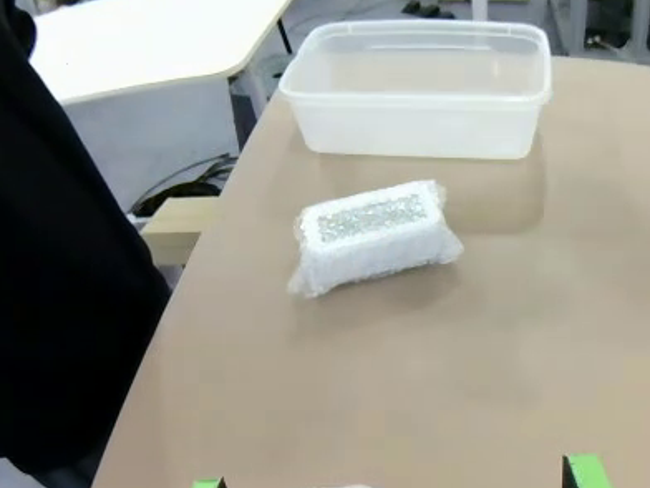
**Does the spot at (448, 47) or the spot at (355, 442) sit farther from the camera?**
The spot at (448, 47)

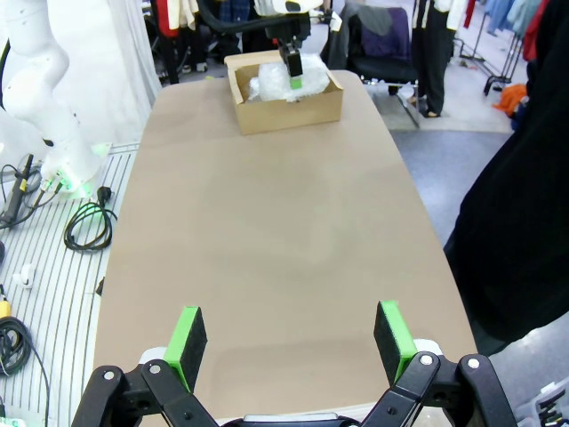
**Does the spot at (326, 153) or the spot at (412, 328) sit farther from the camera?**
The spot at (326, 153)

